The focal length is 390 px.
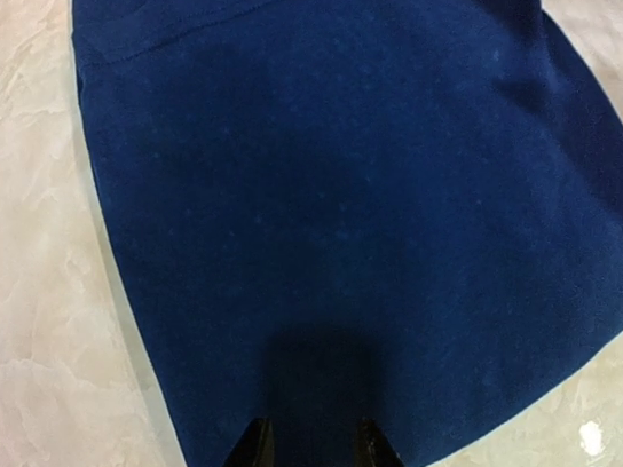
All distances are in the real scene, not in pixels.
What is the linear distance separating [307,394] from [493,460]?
0.273ft

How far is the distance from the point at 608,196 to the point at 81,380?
0.795 feet

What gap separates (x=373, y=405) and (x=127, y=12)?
207 mm

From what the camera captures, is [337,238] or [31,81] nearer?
[337,238]

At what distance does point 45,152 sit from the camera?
5.93 inches

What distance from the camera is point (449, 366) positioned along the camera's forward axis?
13.0 centimetres

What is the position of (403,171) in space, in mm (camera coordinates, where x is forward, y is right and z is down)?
(144, 35, -24)

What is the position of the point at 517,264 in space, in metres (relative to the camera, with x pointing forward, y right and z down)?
(0.137, 0.080, 0.012)

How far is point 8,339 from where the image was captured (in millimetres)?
130

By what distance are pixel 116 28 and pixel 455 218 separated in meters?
0.177

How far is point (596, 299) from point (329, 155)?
0.128 meters

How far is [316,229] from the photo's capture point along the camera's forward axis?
0.453ft

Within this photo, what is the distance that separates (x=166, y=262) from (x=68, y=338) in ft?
0.182

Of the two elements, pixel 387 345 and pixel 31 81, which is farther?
pixel 31 81

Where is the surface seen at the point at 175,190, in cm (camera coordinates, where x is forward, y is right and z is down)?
(14.0, -5.1, -1.6)

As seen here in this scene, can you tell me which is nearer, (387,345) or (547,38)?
(387,345)

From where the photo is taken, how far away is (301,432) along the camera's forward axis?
12.3 cm

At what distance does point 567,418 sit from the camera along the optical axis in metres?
0.132

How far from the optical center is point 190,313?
13.1cm

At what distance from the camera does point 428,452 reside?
4.87 inches

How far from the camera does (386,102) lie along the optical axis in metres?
0.149
